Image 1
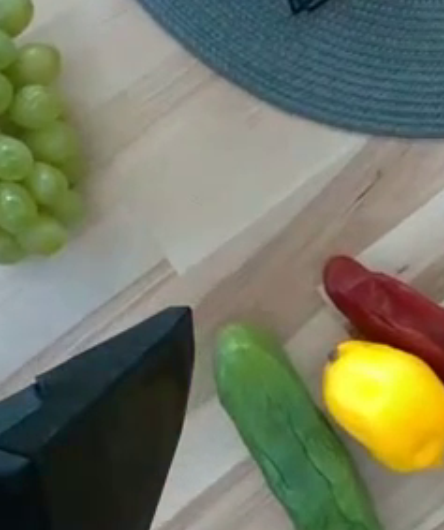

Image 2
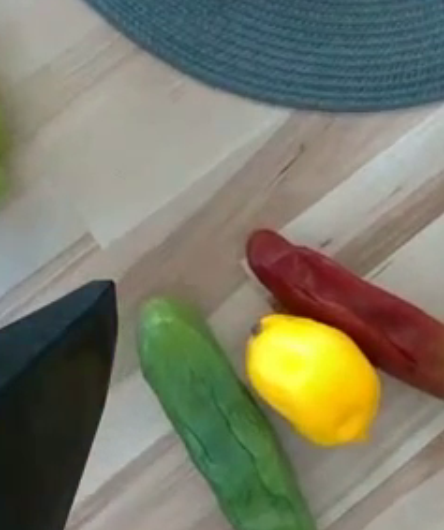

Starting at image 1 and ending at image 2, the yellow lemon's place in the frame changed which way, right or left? left
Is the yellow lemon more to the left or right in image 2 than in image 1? left
